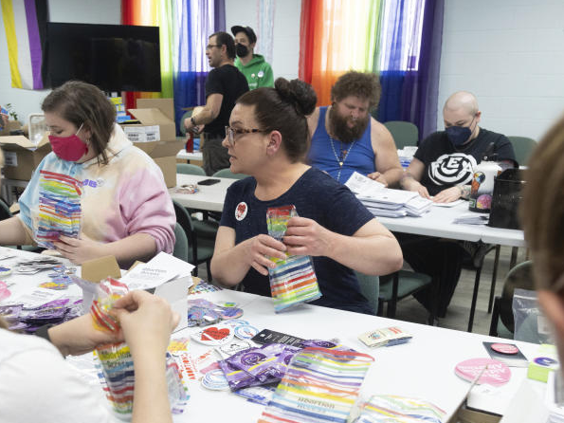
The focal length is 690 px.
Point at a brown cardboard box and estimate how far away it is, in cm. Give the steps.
Pixel: (156, 134)
Edge pixels: (145, 98), (173, 186)
Span in pixels = √((173 − 145)² + (186 − 98)²) = 92 px
True span ≈ 43.0 cm
Distance = focal length × true span / span in pixels = 690 × 43.0 / 92 = 322.5 cm
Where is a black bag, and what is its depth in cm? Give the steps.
Pixel: (507, 198)
Edge pixels: (500, 228), (515, 168)
Span in pixels = √((515 − 500)² + (228 − 168)²) = 62 px
True span ≈ 21.4 cm
Distance = focal length × true span / span in pixels = 690 × 21.4 / 62 = 238.2 cm
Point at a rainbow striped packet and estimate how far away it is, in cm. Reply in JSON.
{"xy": [307, 413], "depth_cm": 102.9}
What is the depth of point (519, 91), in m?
4.490
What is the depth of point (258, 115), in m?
1.806
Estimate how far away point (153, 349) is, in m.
1.032
